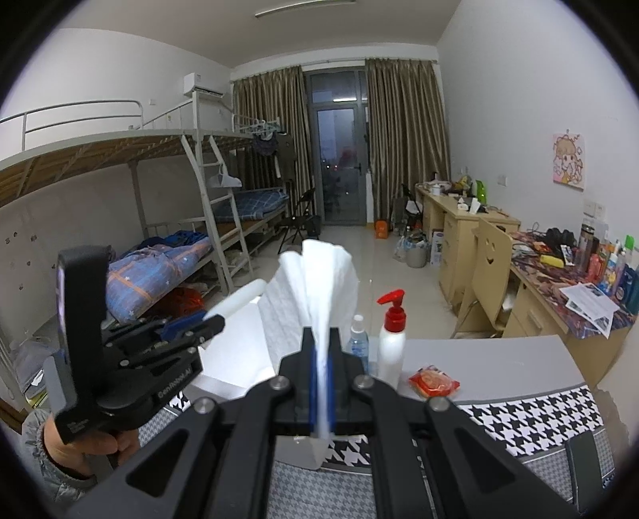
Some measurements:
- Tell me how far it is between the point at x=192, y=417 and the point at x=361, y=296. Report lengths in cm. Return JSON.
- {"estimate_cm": 201.0}
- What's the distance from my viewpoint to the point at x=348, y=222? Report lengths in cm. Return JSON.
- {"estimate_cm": 397.2}
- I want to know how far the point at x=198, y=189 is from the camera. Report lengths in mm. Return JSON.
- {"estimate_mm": 2890}
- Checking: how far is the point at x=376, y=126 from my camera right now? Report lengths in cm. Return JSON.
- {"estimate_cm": 303.8}
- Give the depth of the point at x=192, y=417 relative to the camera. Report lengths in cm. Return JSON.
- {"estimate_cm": 5.8}
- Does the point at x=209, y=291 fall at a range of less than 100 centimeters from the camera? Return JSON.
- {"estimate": false}
